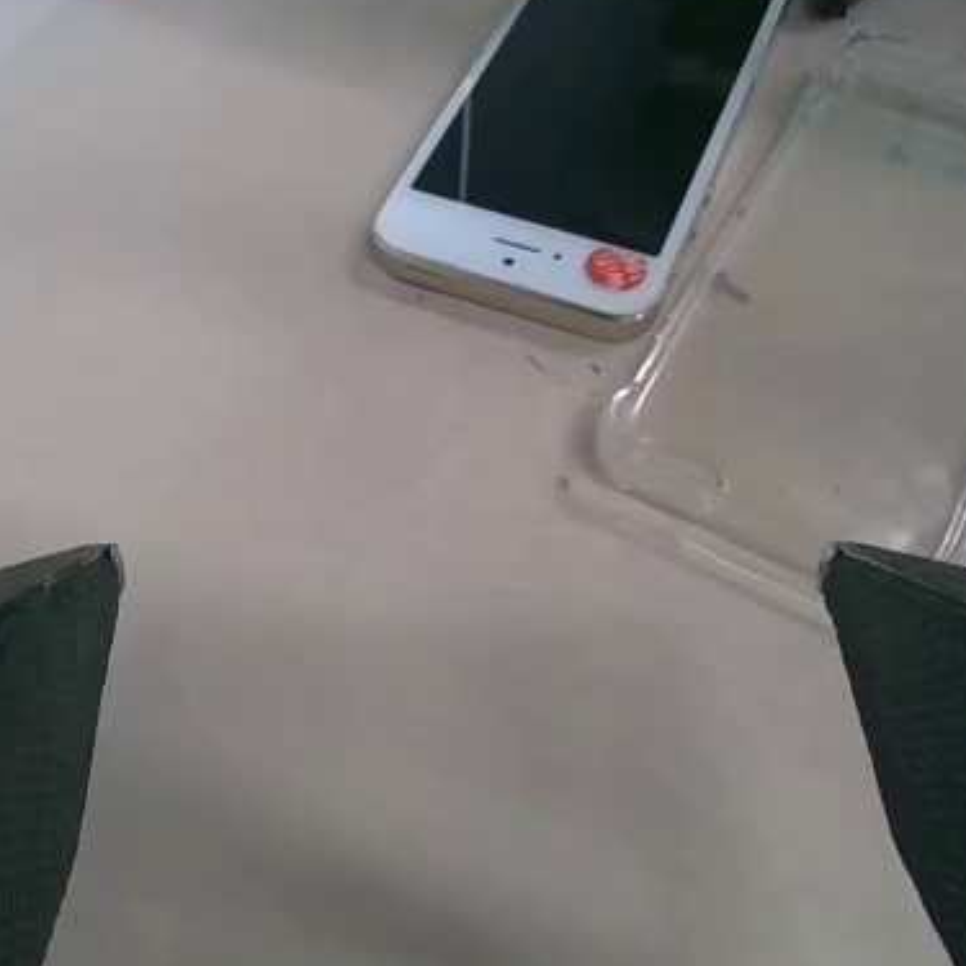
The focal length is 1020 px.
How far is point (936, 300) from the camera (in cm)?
17.3
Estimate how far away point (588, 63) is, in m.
0.203
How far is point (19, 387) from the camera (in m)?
0.174
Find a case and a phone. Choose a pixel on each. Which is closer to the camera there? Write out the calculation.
Case: pixel (877, 310), depth ≈ 17.3 cm
Phone: pixel (586, 124), depth ≈ 19.5 cm
Compare the depths: 17.3 < 19.5
Answer: case
